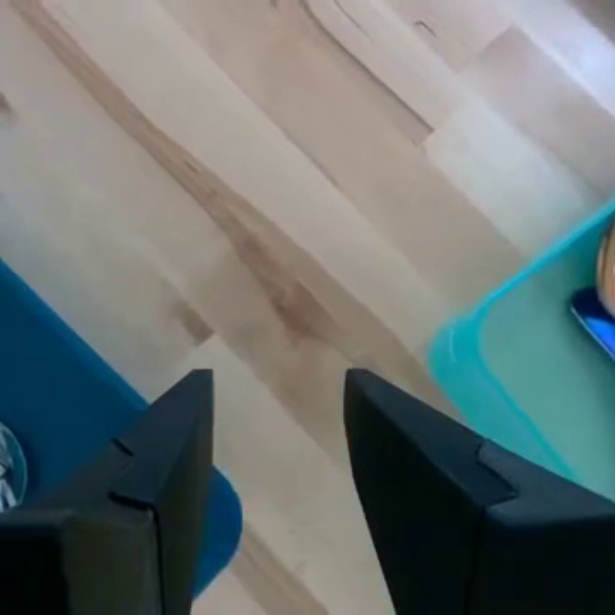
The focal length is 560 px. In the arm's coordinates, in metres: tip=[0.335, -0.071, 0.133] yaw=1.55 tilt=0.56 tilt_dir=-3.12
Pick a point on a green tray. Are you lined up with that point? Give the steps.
Green tray: at (499, 357)
Spot straight below the gripper: (273, 414)
Offset right in the image ~ 0.103 m
Offset up in the image ~ 0.025 m
Image right, in the arm's axes = (cos(yaw), sin(yaw)) = (cos(1.55), sin(1.55)) = (0.021, 1.000)
Image up, in the arm's axes = (-sin(yaw), cos(yaw)) = (-1.000, 0.021)
Move = offset right * image right + offset up * image up = 0.103 * (0.021, 1.000) + 0.025 * (-1.000, 0.021) = (-0.023, 0.104) m
Goal = tip + move = (0.335, -0.071) + (-0.023, 0.104) = (0.312, 0.033) m
Distance to move = sqrt((-0.023)**2 + 0.104**2) = 0.107 m
Lined up (within 0.02 m)? 0.107 >= 0.02, so no
